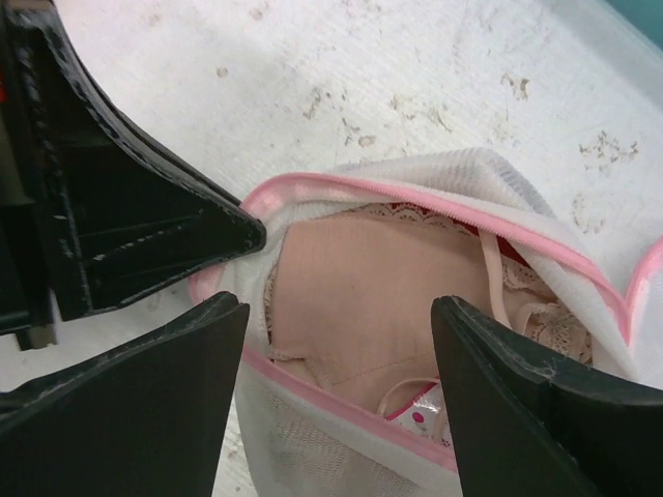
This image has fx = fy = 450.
distance camera to the point at [539, 60]: 28.6 cm
farther item, the bra at [366, 300] vs the point at [501, 221]: The bra at [366, 300]
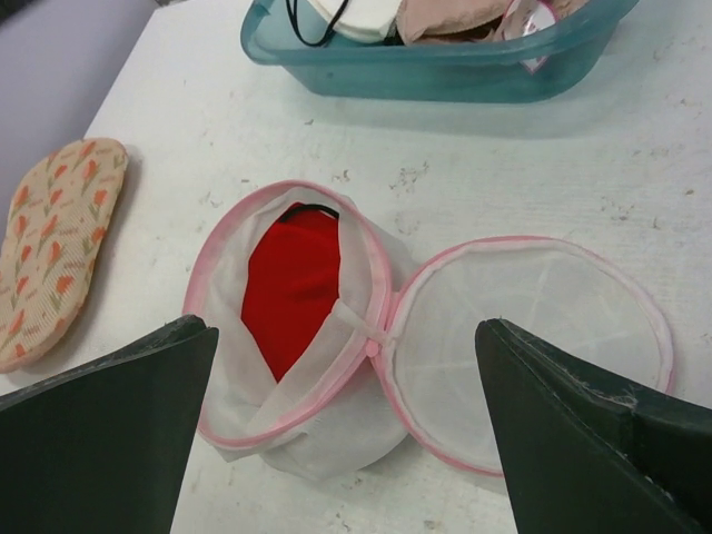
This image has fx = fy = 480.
distance camera to the point at [634, 120]: 34.6 cm
farther item, the floral pouch at [51, 245] vs the laundry bag at [290, 323]: The floral pouch
